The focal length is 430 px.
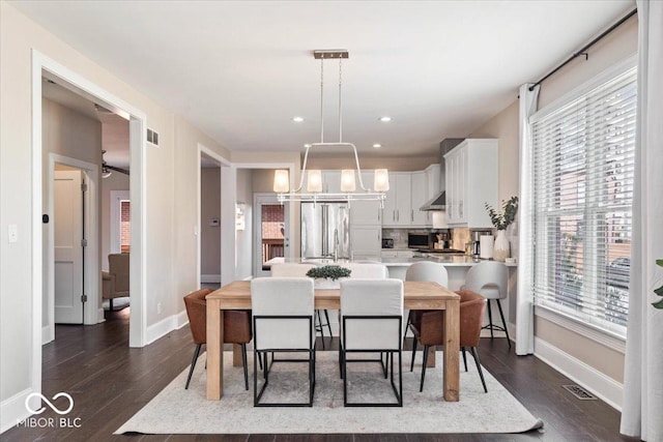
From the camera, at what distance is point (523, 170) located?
4246mm

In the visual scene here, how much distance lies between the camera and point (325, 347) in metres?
4.48

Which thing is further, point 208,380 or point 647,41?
point 208,380

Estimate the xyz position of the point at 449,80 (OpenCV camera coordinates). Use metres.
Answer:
(1.12, -1.34, 4.12)

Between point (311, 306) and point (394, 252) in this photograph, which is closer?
point (311, 306)

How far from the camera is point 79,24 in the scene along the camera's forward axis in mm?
2996

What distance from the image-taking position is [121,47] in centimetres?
336

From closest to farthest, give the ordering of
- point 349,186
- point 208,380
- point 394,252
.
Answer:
1. point 208,380
2. point 349,186
3. point 394,252

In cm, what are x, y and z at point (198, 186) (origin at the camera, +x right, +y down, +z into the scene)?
(-187, -48, 610)

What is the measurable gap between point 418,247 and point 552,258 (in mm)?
4240

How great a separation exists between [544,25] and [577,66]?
770mm

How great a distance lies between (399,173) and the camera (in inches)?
324

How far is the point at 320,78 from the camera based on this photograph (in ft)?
13.3

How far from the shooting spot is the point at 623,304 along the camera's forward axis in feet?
9.64

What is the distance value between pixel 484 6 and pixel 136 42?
98.5 inches

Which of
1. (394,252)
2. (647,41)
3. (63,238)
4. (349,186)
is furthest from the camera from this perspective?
(394,252)

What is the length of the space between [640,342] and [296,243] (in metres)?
5.94

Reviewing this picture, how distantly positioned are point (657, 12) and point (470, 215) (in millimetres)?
3226

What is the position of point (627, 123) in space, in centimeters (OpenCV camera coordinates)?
(197, -65, 288)

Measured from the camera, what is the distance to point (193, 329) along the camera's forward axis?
10.6 feet

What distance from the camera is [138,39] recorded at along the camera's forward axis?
3.23 metres

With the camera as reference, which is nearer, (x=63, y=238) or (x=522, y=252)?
(x=522, y=252)

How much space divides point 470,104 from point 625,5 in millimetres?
2203
